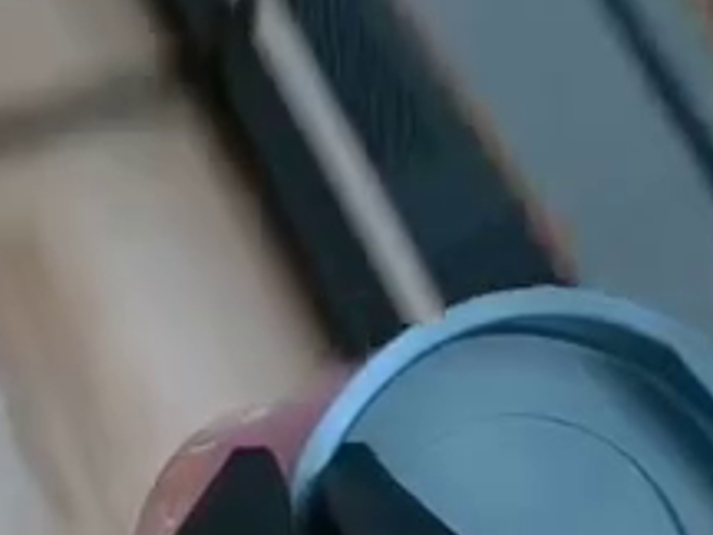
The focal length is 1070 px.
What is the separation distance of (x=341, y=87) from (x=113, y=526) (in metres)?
0.17

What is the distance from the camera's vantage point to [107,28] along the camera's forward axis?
1.128 ft

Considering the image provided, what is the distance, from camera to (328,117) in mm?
358

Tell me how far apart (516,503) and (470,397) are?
0.50 inches

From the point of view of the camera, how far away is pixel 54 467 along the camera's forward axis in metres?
0.28

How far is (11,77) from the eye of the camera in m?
0.32

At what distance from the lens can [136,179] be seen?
0.33 m

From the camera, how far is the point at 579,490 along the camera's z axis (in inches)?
4.95

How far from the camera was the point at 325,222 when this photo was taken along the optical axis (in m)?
0.34

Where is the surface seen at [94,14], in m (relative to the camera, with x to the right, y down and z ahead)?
(-0.086, -0.082, 0.343)

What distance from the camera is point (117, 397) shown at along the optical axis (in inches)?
11.70

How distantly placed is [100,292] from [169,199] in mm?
40

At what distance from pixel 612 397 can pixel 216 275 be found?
0.694 ft

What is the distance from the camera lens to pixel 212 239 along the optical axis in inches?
13.11

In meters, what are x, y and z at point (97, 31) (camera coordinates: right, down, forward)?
(-0.084, -0.076, 0.341)

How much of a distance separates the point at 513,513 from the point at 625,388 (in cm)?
2.1

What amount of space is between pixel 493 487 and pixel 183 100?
249 mm

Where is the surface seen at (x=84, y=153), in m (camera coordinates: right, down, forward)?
(-0.084, -0.035, 0.322)
